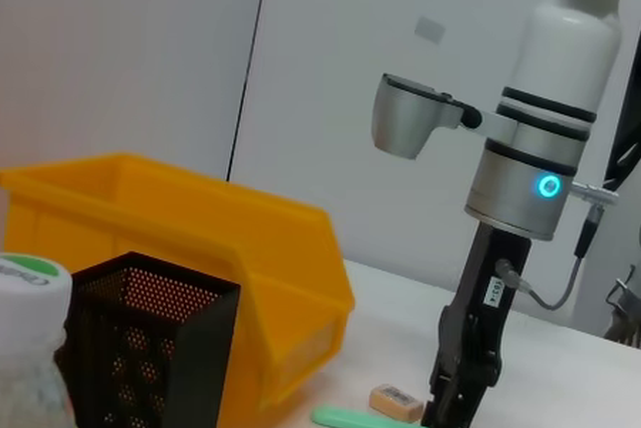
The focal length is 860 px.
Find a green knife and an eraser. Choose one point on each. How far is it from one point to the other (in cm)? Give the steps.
Green knife: at (361, 425), depth ≈ 56.6 cm
Eraser: at (396, 401), depth ≈ 59.3 cm
Offset across the image ≈ 2.7 cm
Depth offset = 59.3 - 56.6 = 2.7 cm
Total distance = √(offset across the image² + depth offset²) = √(2.7² + 2.7²) = 3.8 cm
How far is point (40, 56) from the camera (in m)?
0.66
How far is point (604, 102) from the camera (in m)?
0.88
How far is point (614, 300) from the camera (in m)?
2.17
